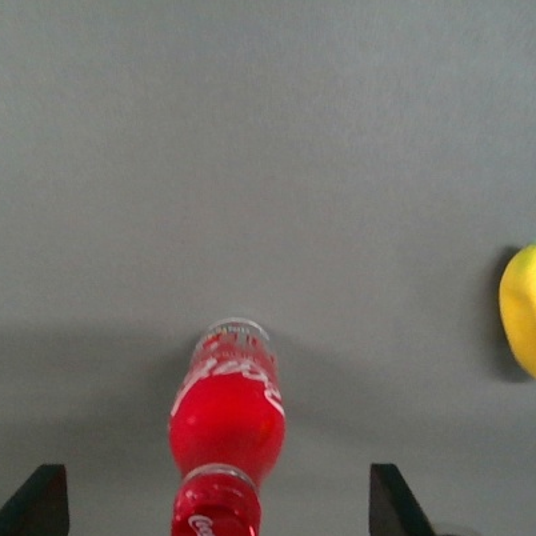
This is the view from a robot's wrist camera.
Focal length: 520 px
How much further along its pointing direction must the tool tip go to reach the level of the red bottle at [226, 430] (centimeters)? 3.0
